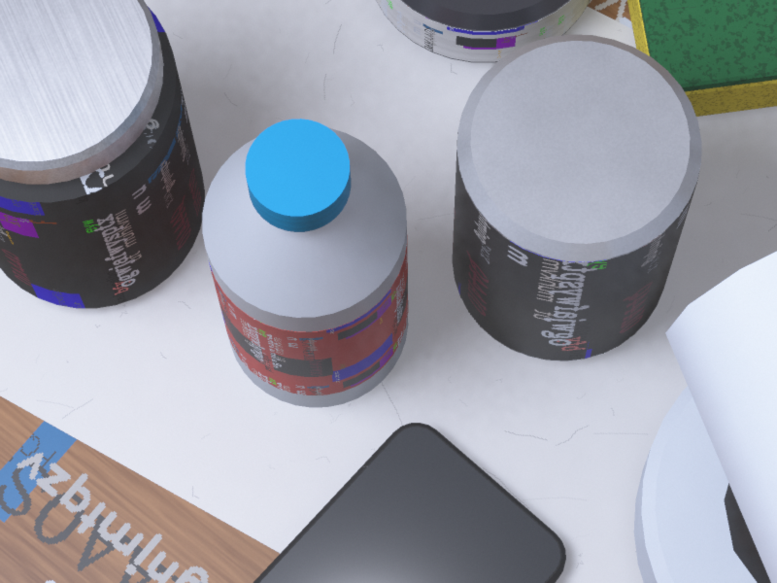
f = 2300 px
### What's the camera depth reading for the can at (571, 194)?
0.686 metres

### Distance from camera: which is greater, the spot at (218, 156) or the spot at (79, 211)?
the spot at (218, 156)

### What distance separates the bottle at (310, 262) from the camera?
0.675 metres

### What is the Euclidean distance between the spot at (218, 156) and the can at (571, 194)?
0.170 metres

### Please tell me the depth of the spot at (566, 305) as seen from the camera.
0.724 metres

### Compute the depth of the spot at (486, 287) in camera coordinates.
0.742 metres

